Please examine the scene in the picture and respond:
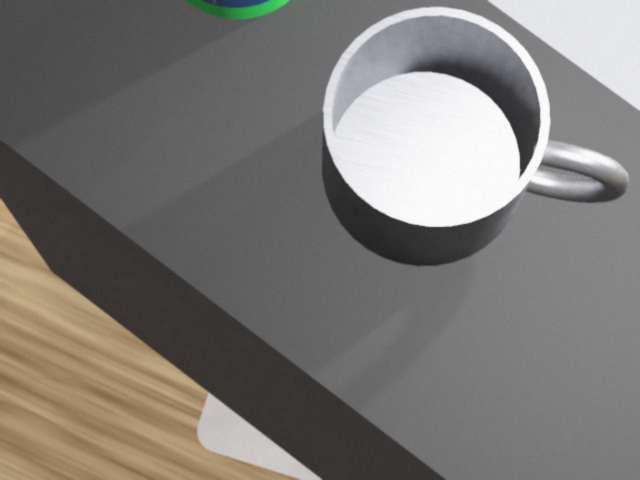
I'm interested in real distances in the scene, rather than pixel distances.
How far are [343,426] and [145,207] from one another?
0.143 metres

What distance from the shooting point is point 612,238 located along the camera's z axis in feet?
2.610

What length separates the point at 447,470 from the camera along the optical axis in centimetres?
77.6

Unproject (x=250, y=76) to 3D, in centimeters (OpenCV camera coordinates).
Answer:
(-2.9, -6.8, 80.8)

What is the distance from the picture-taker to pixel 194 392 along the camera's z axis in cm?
124.0

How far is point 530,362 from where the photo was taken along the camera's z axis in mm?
785

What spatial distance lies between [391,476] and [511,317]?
0.503ft

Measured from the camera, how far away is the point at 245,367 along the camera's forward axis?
93.4cm

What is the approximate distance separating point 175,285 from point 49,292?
1.431 ft

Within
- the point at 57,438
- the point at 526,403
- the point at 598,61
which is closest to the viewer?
the point at 526,403

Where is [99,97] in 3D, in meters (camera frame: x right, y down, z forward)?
(-0.091, -0.059, 0.806)

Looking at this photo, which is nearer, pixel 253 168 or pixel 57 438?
pixel 253 168

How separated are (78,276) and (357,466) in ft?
0.790

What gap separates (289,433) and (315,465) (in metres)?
0.078

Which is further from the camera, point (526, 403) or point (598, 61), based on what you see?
point (598, 61)

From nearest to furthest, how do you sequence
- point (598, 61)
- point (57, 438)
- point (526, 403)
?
1. point (526, 403)
2. point (598, 61)
3. point (57, 438)

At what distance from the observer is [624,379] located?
78.4cm

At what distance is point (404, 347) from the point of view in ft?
2.579

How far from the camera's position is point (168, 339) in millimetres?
1094

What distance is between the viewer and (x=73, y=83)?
80.7 centimetres

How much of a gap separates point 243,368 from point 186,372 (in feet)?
0.907

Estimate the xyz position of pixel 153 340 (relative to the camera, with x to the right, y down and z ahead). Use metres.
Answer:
(-0.100, 0.061, 1.174)

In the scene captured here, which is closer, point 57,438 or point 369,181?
point 369,181
